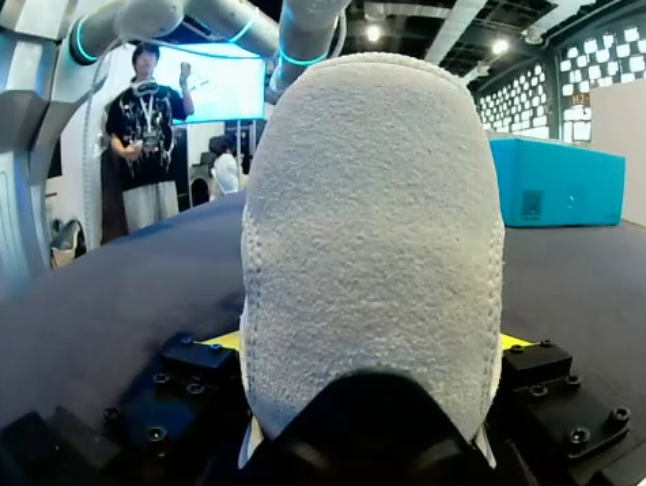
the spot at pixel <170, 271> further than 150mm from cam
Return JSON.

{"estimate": true}

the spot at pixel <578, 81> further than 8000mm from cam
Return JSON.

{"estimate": false}

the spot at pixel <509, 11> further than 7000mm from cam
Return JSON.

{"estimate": false}

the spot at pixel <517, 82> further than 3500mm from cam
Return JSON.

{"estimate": true}

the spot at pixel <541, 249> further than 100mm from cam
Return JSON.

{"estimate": true}

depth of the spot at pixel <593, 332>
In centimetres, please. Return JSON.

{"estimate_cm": 12.0}

